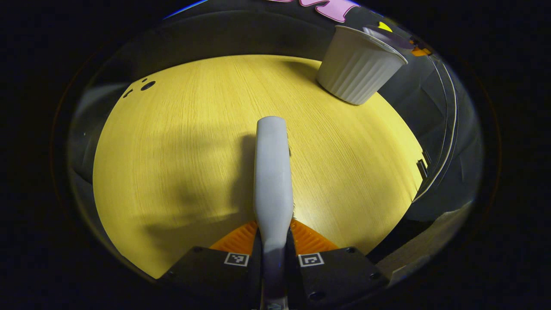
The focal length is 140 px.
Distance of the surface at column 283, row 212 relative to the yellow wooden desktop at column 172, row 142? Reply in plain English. A string stretched from the yellow wooden desktop at column 172, row 142 to the surface at column 283, row 212 would measure 222 millimetres.
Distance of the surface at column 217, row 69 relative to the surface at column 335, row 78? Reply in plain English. A string stretched from the surface at column 335, row 78 to the surface at column 217, row 69 would measure 359 millimetres.
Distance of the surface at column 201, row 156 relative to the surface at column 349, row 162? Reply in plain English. A string stretched from the surface at column 349, row 162 to the surface at column 201, row 156 would measure 280 millimetres.
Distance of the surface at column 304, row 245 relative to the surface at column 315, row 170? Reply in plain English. A string stretched from the surface at column 315, row 170 to the surface at column 304, row 245 would measure 158 millimetres.
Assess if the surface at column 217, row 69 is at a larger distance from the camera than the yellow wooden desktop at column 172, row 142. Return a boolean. true
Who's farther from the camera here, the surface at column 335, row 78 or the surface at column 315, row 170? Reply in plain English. Of the pair the surface at column 335, row 78 and the surface at column 315, row 170, the one farther out is the surface at column 335, row 78.
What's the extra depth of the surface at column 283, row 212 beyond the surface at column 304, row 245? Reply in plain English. With the surface at column 304, row 245 set to zero depth, the surface at column 283, row 212 sits at 23 millimetres.
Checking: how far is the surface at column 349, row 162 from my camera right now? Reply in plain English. The surface at column 349, row 162 has a depth from the camera of 258 millimetres.
